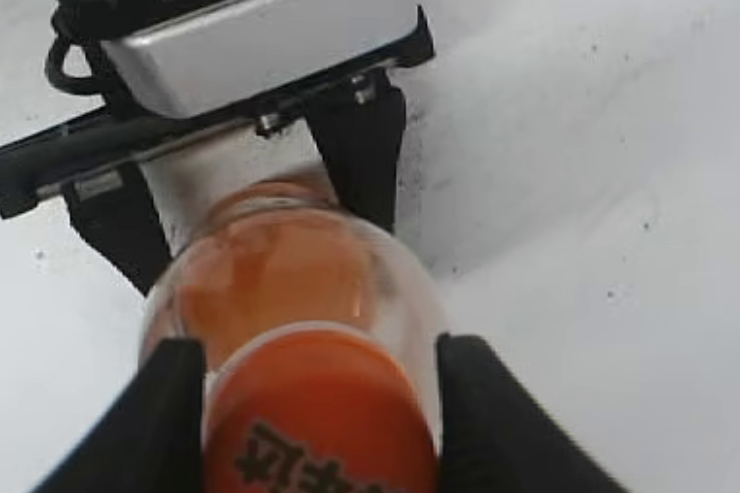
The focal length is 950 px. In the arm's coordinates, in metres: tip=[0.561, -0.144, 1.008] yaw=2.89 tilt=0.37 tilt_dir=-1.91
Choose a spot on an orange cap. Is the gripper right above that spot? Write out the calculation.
Orange cap: pixel (317, 453)
Where the gripper would land: (323, 418)
Error right in the image ≈ -0.001 m
Error up in the image ≈ 0.000 m
Image right, in the arm's axes = (cos(yaw), sin(yaw)) = (cos(2.89), sin(2.89)) = (-0.969, 0.249)
Image up, in the arm's axes = (-sin(yaw), cos(yaw)) = (-0.249, -0.969)
Move = error right × image right + error up × image up = -0.001 × (-0.969, 0.249) + 0.000 × (-0.249, -0.969) = (0.001, 0.000) m
Target = tip + move = (0.561, -0.144) + (0.001, 0.000) = (0.562, -0.144) m
Distance to move = √(0.001² + 0.000²) = 0.001 m
Lined up (within 0.02 m)? 0.001 < 0.02, so yes
